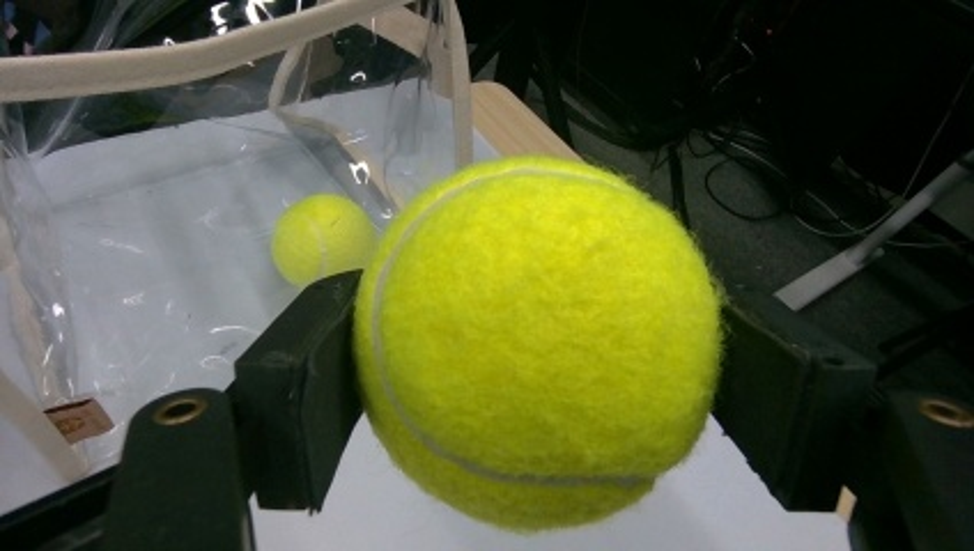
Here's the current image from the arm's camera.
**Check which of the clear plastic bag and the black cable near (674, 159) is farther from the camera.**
The black cable

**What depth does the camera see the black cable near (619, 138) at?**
159.7 centimetres

